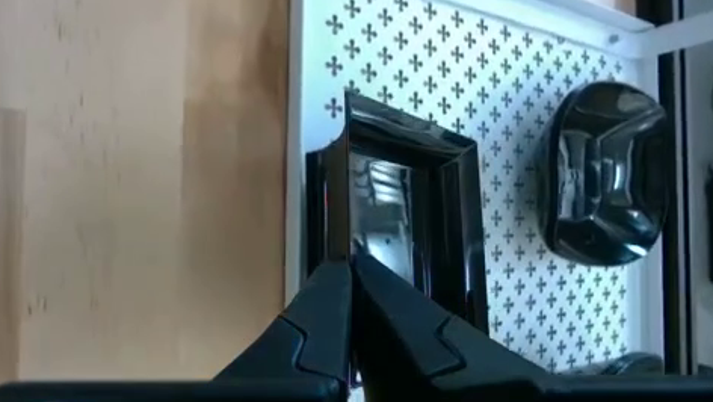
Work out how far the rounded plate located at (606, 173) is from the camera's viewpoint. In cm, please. 23.2
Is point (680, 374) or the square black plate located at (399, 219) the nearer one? square black plate located at (399, 219)
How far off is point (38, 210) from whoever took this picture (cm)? 13.0
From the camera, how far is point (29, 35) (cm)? 13.0
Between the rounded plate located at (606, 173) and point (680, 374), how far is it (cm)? 13.9
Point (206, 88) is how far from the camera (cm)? 15.9
